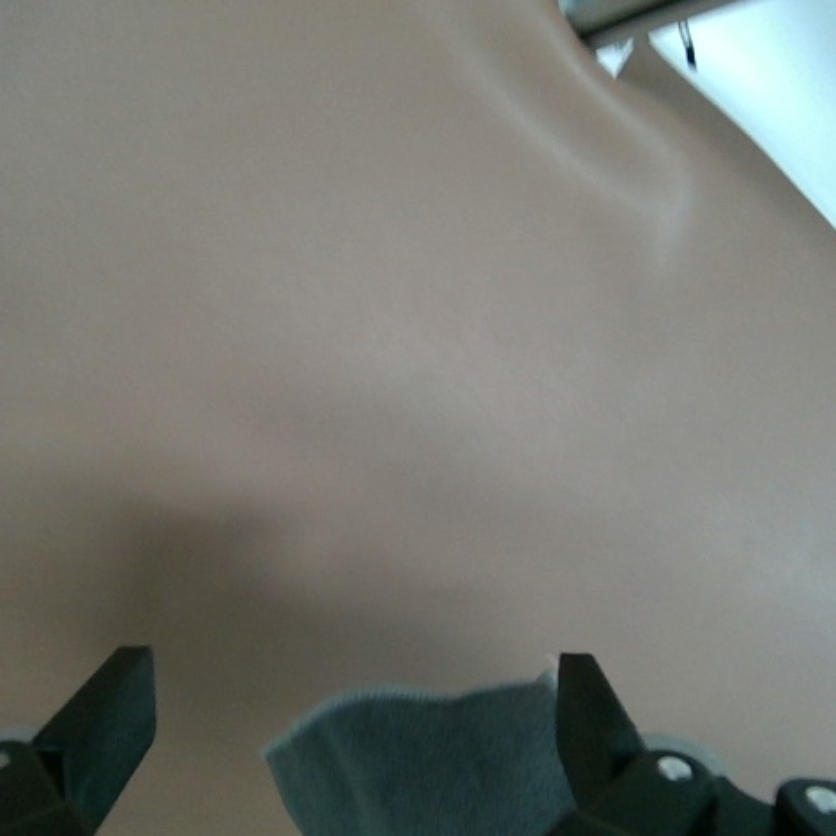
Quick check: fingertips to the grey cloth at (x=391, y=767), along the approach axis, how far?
55 mm.
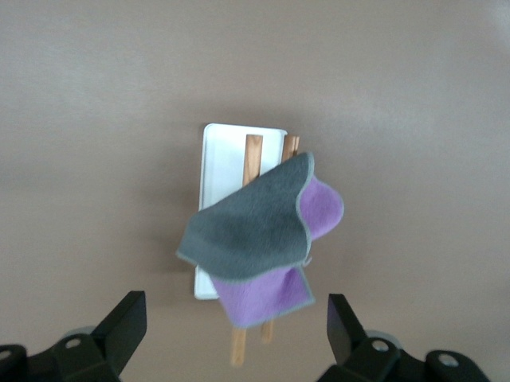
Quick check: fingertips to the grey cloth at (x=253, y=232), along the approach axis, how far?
121 mm.
